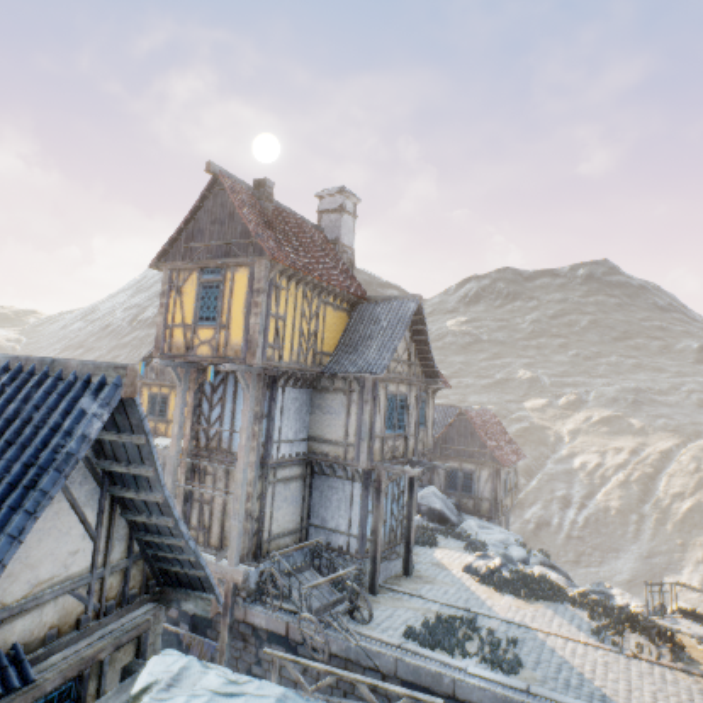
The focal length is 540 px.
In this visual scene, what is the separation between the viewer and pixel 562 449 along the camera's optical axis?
69.4m

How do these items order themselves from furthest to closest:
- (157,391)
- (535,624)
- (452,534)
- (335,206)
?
(157,391), (452,534), (335,206), (535,624)

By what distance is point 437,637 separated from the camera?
1489 centimetres

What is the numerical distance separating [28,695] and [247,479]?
37.5 ft

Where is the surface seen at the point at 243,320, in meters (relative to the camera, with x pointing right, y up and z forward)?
(-3.20, 0.94, 15.56)

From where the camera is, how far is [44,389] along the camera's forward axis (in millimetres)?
5133

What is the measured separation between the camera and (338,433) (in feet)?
61.0

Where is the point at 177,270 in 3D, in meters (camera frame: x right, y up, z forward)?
(-5.63, 2.61, 16.81)

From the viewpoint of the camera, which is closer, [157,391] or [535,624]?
[535,624]

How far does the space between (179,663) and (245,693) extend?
0.96 m

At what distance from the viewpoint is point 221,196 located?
16.5 meters

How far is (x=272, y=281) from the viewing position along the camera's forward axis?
15678mm

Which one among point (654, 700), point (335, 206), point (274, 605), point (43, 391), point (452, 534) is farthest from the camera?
point (452, 534)

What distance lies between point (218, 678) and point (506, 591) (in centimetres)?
1590

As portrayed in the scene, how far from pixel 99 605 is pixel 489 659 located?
1126 cm

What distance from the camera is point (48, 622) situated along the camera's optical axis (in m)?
5.50

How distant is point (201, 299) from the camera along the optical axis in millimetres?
16321

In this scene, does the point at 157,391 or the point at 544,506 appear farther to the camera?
the point at 544,506

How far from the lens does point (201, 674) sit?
20.2 ft

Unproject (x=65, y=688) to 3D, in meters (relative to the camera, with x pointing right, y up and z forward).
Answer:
(-2.92, -3.40, 5.46)

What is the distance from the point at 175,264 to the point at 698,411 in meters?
81.4

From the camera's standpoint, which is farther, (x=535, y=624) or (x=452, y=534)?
(x=452, y=534)

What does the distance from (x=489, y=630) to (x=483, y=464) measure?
1668cm
